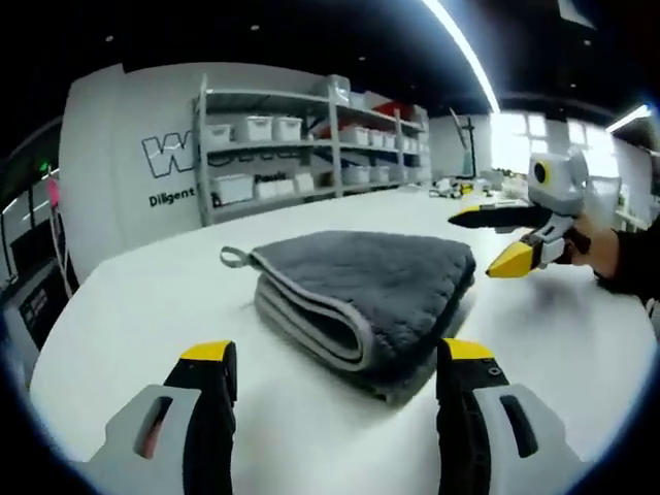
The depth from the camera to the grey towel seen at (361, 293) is 5.4 inches.
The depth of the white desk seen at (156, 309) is 8.4 inches.
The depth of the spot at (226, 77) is 71.7 inches.
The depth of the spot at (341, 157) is 132.5 inches.
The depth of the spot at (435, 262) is 6.2 inches.
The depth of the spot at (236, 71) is 73.8 inches.
